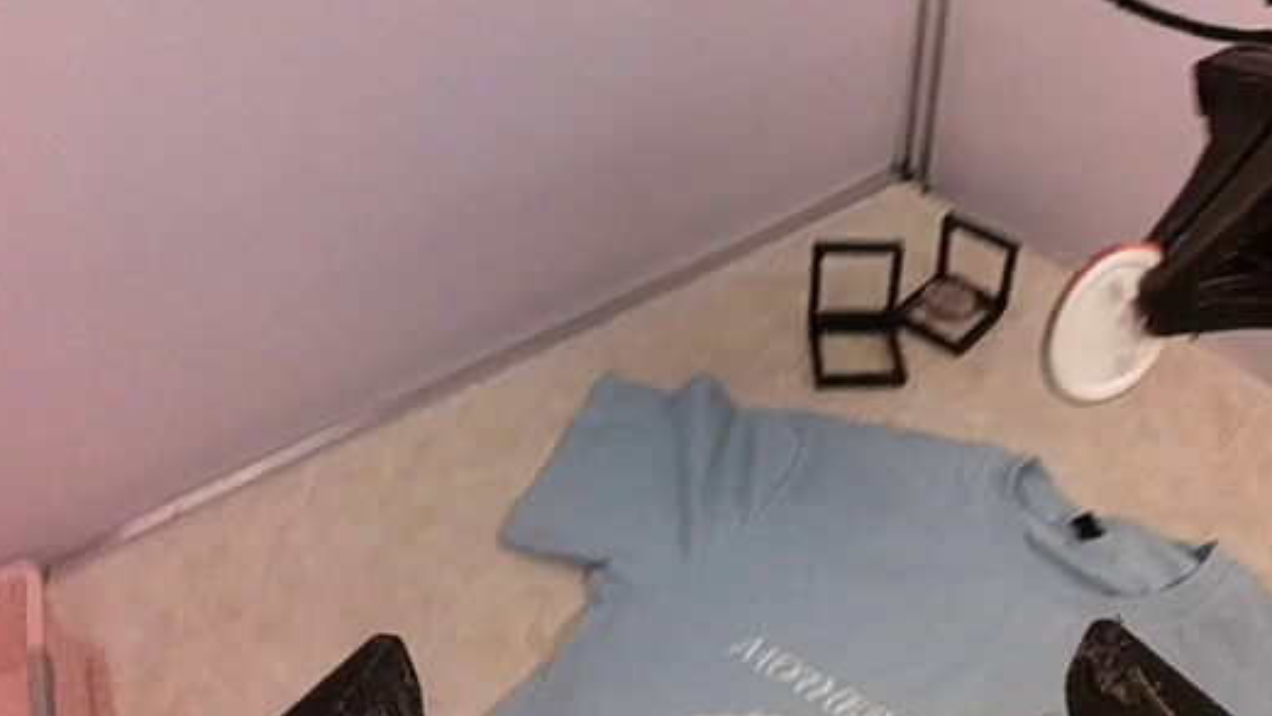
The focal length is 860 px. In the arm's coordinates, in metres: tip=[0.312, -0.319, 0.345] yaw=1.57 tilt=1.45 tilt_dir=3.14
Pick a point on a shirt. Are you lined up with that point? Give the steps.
Shirt: pixel (804, 558)
Where the gripper would land, going straight down: below the picture
Error right in the picture ≈ 0.051 m
Error up in the picture ≈ 0.269 m
Picture right, in the arm's axes = (cos(yaw), sin(yaw)) = (cos(1.57), sin(1.57)) = (0.001, 1.000)
Picture up, in the arm's axes = (-sin(yaw), cos(yaw)) = (-1.000, 0.001)
Move = error right × picture right + error up × picture up = 0.051 × (0.001, 1.000) + 0.269 × (-1.000, 0.001) = (-0.269, 0.051) m
New position = tip + move = (0.312, -0.319) + (-0.269, 0.051) = (0.043, -0.268) m
Length of the move = √((-0.269)² + 0.051²) = 0.274 m
Lined up (within 0.02 m)? 0.274 ≥ 0.02, so no
